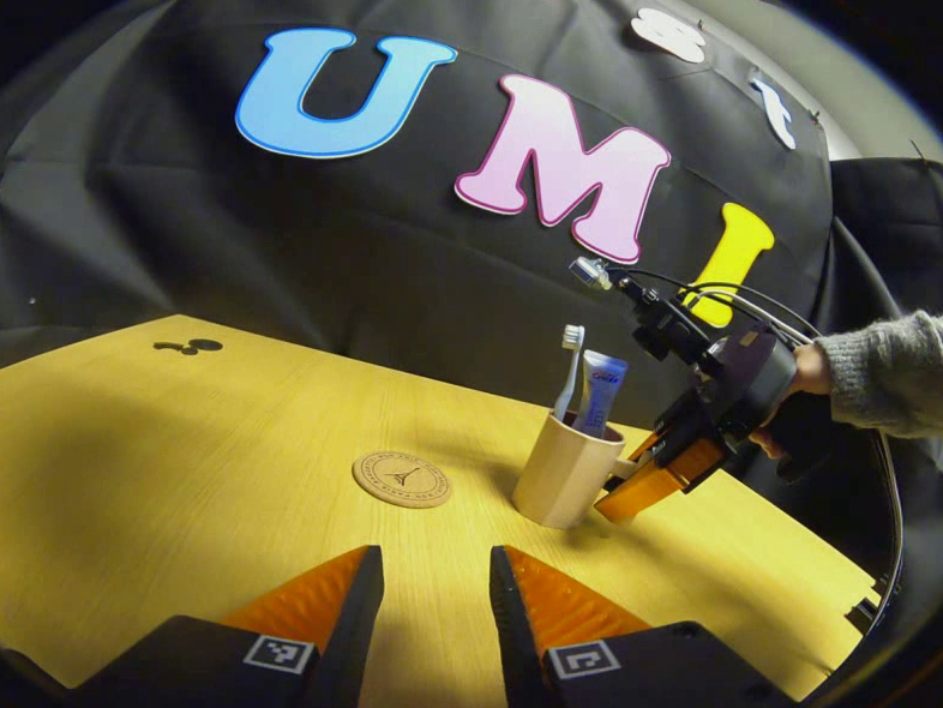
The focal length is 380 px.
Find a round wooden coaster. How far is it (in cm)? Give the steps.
Position in the image: (401, 478)
Opposite edges: (353, 465), (450, 493)
Size in the image = sqrt((450 - 353)^2 + (493 - 465)^2) = 101 px
Real size ≈ 9.2 cm
Depth = focal length * real size / size in the image = 380 * 9.2 / 101 = 34.6 cm
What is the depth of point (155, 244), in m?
0.457
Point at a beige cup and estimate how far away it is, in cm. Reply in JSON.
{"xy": [571, 463], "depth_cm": 31.2}
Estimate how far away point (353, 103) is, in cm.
41.5
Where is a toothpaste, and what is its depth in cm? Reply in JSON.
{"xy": [604, 367], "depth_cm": 31.4}
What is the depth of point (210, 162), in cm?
41.9
